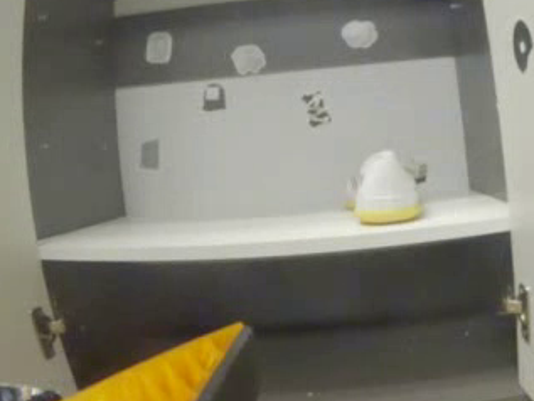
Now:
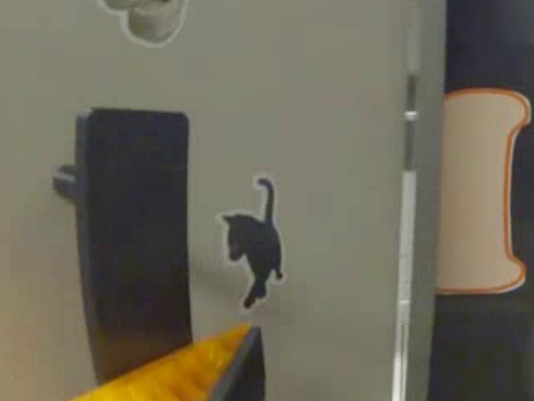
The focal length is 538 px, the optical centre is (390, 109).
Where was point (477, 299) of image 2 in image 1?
hidden
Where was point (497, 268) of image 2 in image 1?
hidden
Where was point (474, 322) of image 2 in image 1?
hidden
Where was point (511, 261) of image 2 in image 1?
out of view
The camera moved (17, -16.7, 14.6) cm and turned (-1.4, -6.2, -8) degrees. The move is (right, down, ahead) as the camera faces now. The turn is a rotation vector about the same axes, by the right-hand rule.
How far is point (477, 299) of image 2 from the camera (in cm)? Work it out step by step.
In image 1: hidden, so can't triangulate
Depth by eye ≈ 69.7 cm
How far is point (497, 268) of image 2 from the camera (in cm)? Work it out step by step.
In image 1: hidden, so can't triangulate
Depth by eye ≈ 69.5 cm
